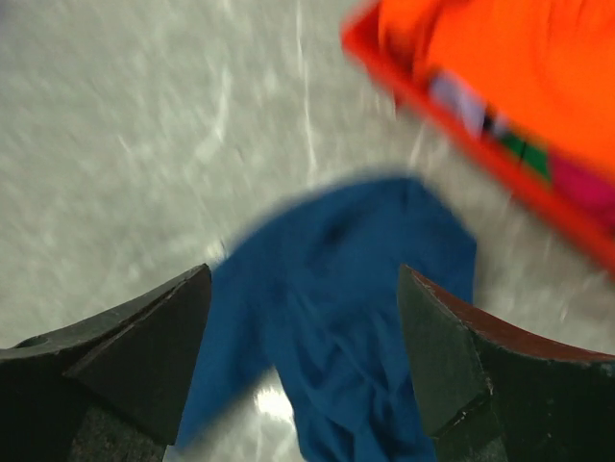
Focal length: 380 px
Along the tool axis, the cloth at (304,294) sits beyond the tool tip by 0.089 metres.
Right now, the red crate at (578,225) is 0.222 metres from the gripper tips.
